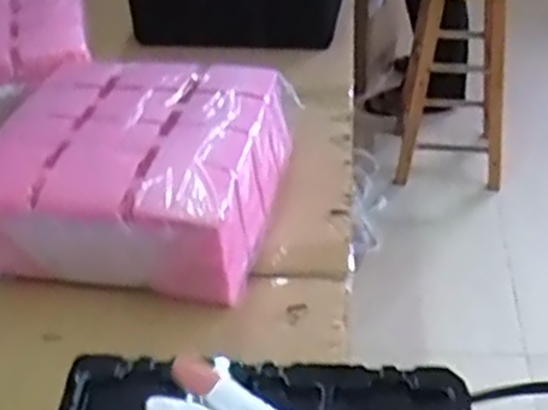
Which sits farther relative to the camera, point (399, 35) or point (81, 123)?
point (399, 35)

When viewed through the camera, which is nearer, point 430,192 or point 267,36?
point 267,36

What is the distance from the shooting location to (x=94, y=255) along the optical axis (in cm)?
84.9

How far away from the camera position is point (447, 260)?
6.348ft

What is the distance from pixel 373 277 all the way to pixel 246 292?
1063 millimetres

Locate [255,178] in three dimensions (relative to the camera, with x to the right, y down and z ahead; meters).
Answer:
(-0.021, -0.030, 0.925)

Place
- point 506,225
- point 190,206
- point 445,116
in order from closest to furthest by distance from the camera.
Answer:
1. point 190,206
2. point 506,225
3. point 445,116

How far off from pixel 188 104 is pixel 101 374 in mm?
373

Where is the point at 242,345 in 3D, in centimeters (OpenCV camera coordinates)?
(-3.3, 14.6, 83.5)

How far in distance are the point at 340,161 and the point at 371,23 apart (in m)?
1.463

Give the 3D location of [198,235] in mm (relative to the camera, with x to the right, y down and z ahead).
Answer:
(-76, 30, 803)

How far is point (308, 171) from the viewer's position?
1038 mm

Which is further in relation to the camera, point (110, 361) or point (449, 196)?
point (449, 196)

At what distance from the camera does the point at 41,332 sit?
0.849 m

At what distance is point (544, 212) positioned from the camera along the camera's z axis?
195.0 cm

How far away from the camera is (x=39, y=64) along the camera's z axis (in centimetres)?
107.6

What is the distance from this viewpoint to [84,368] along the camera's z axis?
2.255 feet

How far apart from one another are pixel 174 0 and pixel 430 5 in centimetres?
83.0

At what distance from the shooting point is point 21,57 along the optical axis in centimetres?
108.4

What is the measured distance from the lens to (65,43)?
3.596 feet

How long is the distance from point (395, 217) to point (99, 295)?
4.129 ft

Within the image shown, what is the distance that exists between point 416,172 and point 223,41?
918mm

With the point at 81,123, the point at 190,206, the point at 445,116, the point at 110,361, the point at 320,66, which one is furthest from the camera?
the point at 445,116
